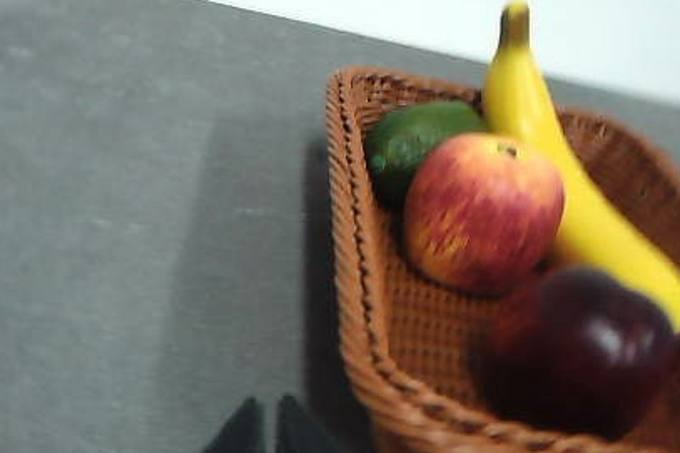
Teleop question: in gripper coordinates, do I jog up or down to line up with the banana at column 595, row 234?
Down

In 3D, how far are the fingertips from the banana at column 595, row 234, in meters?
Around 0.286 m

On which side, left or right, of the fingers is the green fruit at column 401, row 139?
Right

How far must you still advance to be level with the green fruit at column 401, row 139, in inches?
Around 11.0 in

